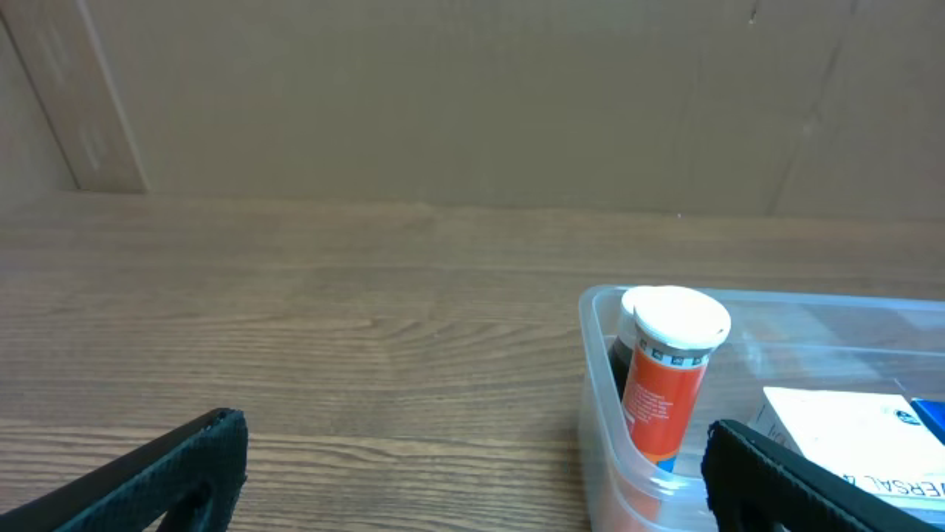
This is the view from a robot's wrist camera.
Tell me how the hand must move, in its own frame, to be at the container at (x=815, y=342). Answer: right 20.0 cm, then down 8.9 cm, then forward 16.0 cm
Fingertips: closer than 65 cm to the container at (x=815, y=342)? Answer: yes
